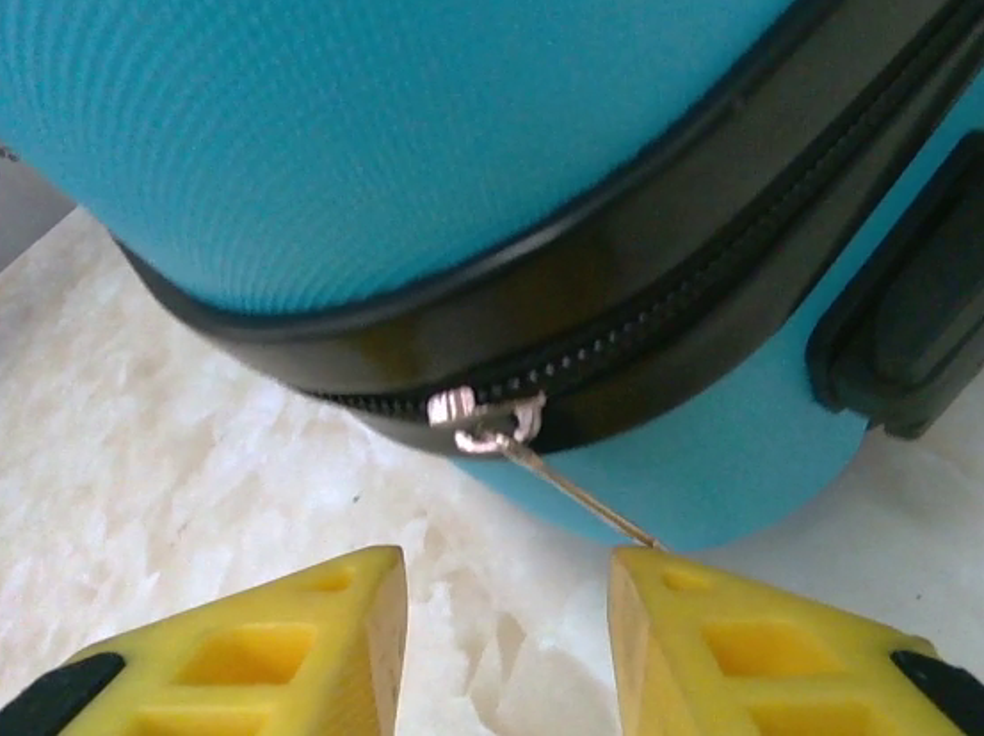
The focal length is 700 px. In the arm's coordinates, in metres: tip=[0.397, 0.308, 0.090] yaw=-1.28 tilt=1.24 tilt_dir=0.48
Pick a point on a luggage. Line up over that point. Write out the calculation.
Luggage: at (694, 168)
Spot straight below the gripper: (682, 709)
Error right in the image ~ 0.041 m
Error up in the image ~ 0.019 m
Image right, in the arm's axes = (cos(yaw), sin(yaw)) = (cos(-1.28), sin(-1.28)) = (0.287, -0.958)
Image up, in the arm's axes = (-sin(yaw), cos(yaw)) = (0.958, 0.287)
Move = error right * image right + error up * image up = 0.041 * (0.287, -0.958) + 0.019 * (0.958, 0.287) = (0.030, -0.034) m
New position = tip + move = (0.397, 0.308) + (0.030, -0.034) = (0.427, 0.274) m
Length of the move = sqrt(0.030**2 + (-0.034)**2) = 0.045 m
Already lined up (within 0.02 m)? 0.045 >= 0.02, so no
